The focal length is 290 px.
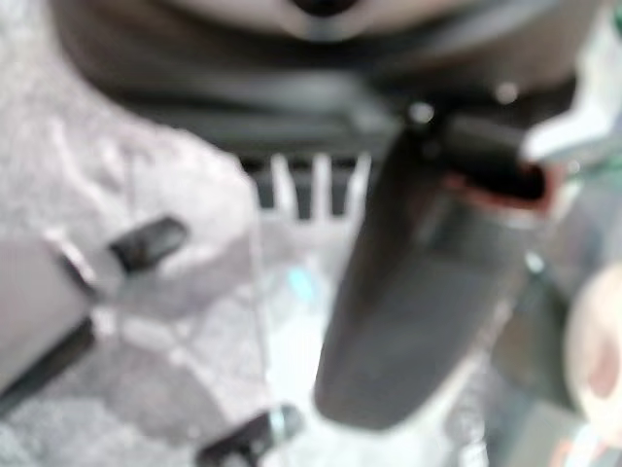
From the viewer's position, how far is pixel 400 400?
0.226 ft

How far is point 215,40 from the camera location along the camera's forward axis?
0.041m

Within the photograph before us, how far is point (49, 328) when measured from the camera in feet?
0.564

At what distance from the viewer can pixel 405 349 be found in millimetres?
60

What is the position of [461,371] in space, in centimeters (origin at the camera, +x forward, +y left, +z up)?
(23.7, -10.9, -10.2)

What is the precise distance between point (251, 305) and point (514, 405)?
40.0 centimetres

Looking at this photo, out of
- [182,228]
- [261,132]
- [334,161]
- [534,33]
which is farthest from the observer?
[182,228]

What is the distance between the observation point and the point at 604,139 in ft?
1.252

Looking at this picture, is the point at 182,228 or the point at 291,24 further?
the point at 182,228

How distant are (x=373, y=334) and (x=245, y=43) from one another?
0.179ft

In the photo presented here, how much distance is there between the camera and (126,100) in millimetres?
53

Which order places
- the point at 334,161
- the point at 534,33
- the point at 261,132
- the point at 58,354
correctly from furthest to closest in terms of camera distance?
the point at 58,354
the point at 334,161
the point at 261,132
the point at 534,33

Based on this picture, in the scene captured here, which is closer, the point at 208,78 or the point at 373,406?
the point at 208,78

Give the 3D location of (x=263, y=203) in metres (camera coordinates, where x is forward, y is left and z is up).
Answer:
(0.114, 0.024, 0.016)

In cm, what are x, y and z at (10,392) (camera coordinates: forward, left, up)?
(16.3, 18.0, -8.4)

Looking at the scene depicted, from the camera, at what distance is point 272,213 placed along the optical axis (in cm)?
19.9

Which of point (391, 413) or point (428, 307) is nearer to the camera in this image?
point (428, 307)

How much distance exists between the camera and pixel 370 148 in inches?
2.57

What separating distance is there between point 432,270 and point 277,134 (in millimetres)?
41

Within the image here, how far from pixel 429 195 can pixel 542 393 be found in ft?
1.149

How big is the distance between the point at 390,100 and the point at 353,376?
2.32 inches

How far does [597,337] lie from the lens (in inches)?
11.68

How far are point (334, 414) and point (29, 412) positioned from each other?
566 mm
